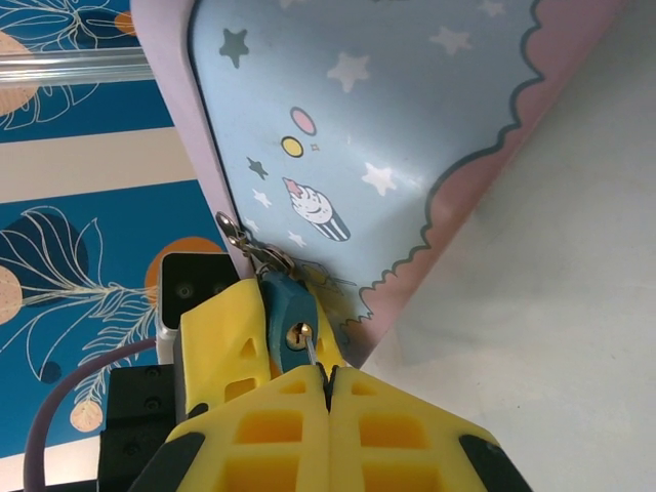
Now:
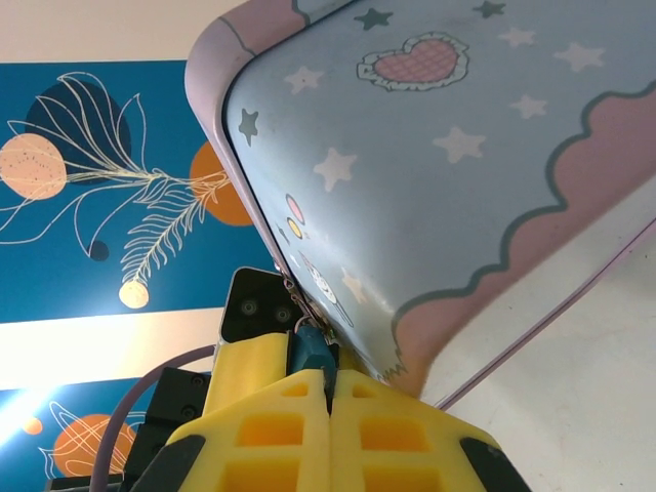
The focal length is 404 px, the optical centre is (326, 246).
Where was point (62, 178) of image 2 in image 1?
[17, 303]
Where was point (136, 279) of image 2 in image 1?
[90, 398]
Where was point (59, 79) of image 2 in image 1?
[23, 214]
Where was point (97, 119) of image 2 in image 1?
[57, 244]
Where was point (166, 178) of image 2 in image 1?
[122, 290]
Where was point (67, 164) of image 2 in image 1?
[23, 289]
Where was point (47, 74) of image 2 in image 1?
[13, 211]
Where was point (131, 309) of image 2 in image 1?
[83, 433]
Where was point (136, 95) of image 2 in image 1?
[94, 220]
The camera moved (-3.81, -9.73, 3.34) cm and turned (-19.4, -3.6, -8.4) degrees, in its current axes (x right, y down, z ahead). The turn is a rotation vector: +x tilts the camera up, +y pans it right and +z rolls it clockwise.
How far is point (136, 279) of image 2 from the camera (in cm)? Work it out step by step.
Same point in image 1: (90, 398)
Lens distortion: small
Without the rotation = (90, 398) rotated by (19.4, 3.6, 8.4) degrees = (125, 222)
Shift in y = 222 - 279 = -57 px
Pixels from centre = 222 - 246 = -24 px
Depth = (focal length × move down - pixels from centre × move ahead) / shift = (404 × (-9.73) - (-24) × 3.34) / (-57) = (-3930.92 - (-80.16)) / (-57) = -3850.76 / (-57) = 67.6 cm
